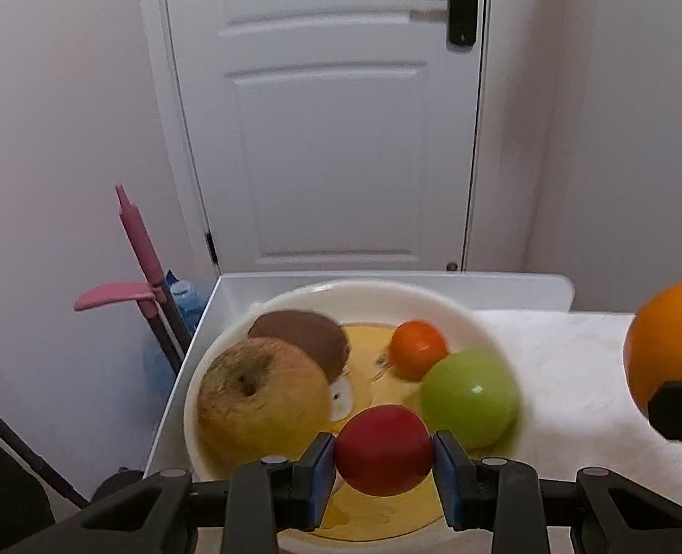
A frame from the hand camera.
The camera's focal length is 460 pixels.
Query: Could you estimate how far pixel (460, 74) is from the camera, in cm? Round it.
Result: around 104 cm
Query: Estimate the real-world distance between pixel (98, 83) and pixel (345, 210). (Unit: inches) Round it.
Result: around 30 in
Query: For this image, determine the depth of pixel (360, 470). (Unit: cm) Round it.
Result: around 13 cm
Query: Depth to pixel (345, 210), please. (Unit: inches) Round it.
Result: around 51 in
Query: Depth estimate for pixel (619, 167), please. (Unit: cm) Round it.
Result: around 73 cm
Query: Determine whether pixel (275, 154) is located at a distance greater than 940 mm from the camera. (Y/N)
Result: Y
